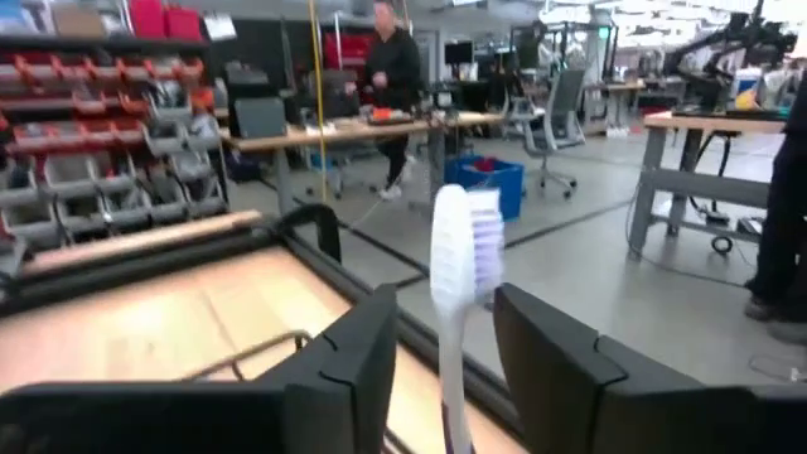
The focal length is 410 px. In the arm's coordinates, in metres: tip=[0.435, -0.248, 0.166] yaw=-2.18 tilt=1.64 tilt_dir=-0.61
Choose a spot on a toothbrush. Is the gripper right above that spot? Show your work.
Toothbrush: pixel (455, 252)
Spot straight below the gripper: (444, 308)
Offset right in the image ~ 0.004 m
Offset up in the image ~ 0.008 m
Image right, in the arm's axes = (cos(yaw), sin(yaw)) = (cos(-2.18), sin(-2.18)) = (-0.572, -0.820)
Image up, in the arm's axes = (-sin(yaw), cos(yaw)) = (0.820, -0.572)
Move = offset right * image right + offset up * image up = 0.004 * (-0.572, -0.820) + 0.008 * (0.820, -0.572) = (0.004, -0.008) m
Target = tip + move = (0.435, -0.248) + (0.004, -0.008) = (0.439, -0.256) m
Distance to move = sqrt(0.004**2 + (-0.008)**2) = 0.009 m
Lined up (within 0.02 m)? 0.009 < 0.02, so yes
